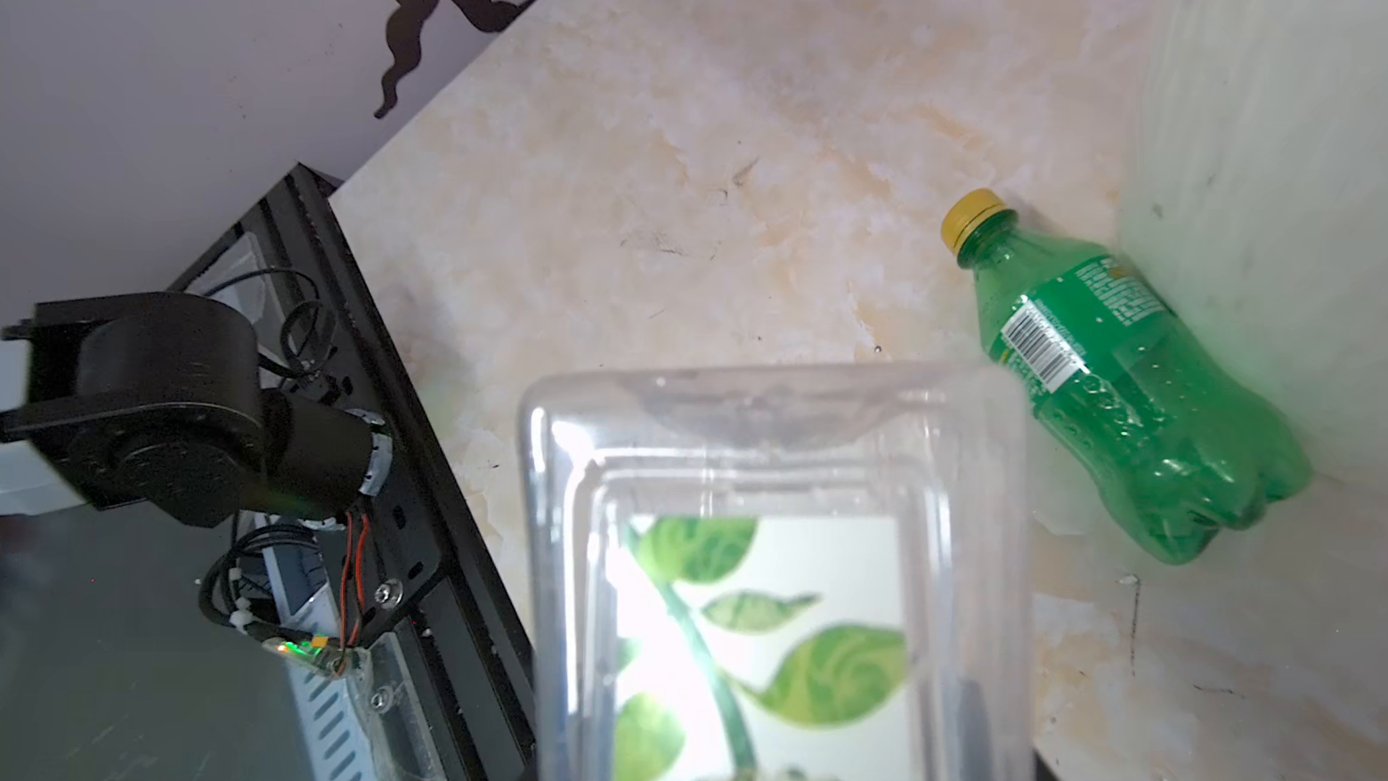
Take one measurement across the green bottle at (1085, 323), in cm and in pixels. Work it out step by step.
Real span ~ 15.5 cm
Edge pixels: (982, 190), (1244, 528)
Apparent span = sqrt((1244 - 982)**2 + (528 - 190)**2) = 428 px
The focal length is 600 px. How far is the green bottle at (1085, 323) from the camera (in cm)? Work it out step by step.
Depth = focal length * real span / apparent span = 600 * 15.5 / 428 = 21.7 cm
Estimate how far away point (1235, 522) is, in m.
0.20
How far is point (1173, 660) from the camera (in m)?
0.23
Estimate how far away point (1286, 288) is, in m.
0.17
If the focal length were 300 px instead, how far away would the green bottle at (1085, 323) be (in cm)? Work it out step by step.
Depth = focal length * real span / apparent span = 300 * 15.5 / 428 = 10.9 cm
